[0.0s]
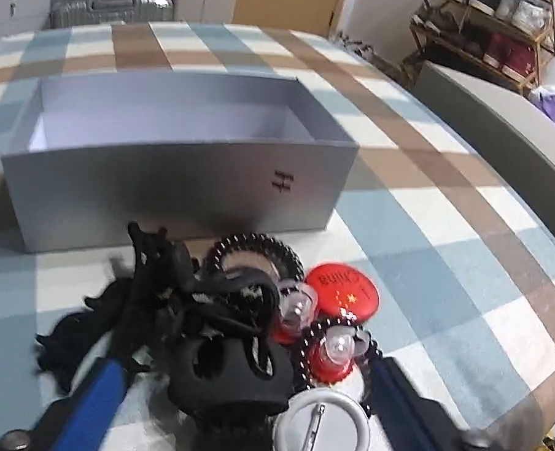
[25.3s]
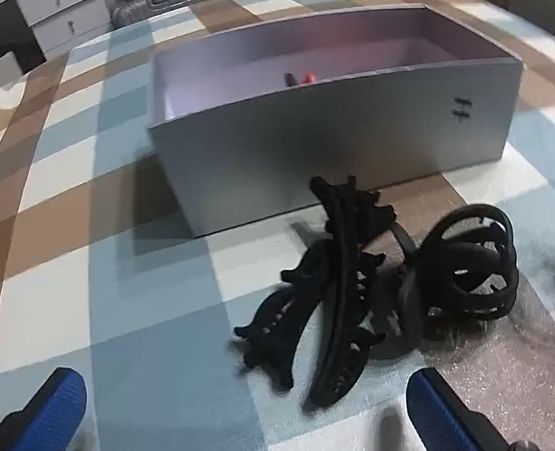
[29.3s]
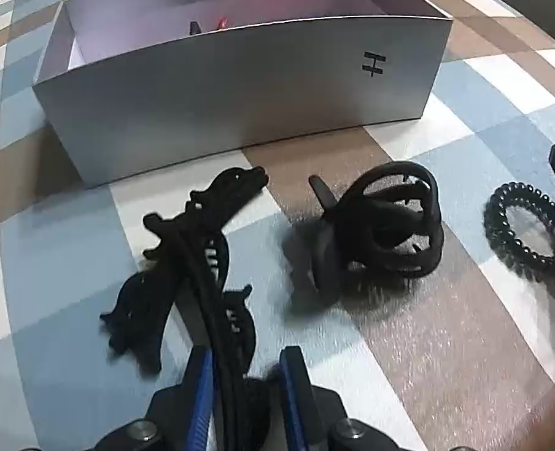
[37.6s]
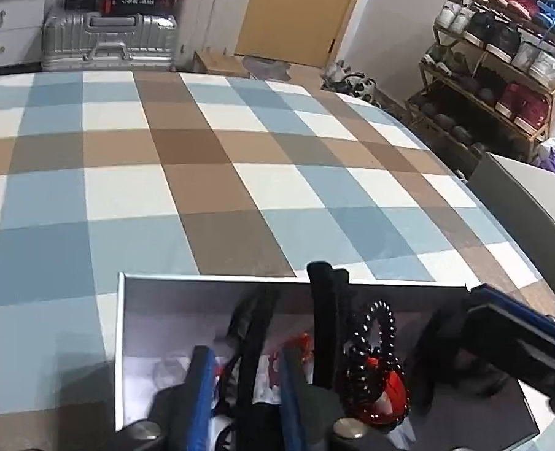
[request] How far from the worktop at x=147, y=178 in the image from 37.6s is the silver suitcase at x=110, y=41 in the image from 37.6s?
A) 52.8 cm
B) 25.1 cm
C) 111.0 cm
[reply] C
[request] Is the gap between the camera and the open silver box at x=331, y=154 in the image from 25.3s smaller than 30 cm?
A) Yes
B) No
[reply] A
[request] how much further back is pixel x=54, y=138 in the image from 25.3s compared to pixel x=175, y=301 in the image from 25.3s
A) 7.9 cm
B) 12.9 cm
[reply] B
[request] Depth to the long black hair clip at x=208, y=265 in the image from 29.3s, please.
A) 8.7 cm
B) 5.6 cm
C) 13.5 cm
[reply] C
